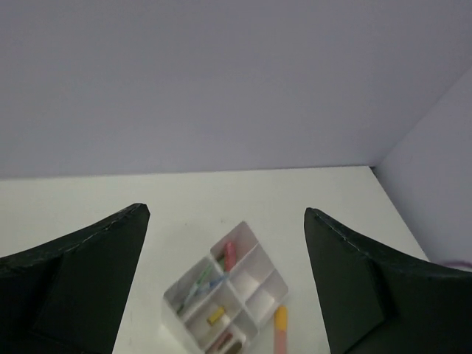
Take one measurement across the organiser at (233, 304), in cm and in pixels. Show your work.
Actual span: about 15.3 cm
Edge pixels: (195, 264), (259, 331)
Span in pixels = sqrt((259 - 195)^2 + (331 - 264)^2) = 93 px
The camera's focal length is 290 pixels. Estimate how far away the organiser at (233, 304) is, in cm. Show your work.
Distance = focal length * actual span / span in pixels = 290 * 15.3 / 93 = 47.7 cm
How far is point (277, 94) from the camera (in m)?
0.59
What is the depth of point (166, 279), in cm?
55.3
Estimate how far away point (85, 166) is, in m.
0.62
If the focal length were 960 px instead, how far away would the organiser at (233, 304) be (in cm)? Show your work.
Distance = focal length * actual span / span in pixels = 960 * 15.3 / 93 = 157.9 cm
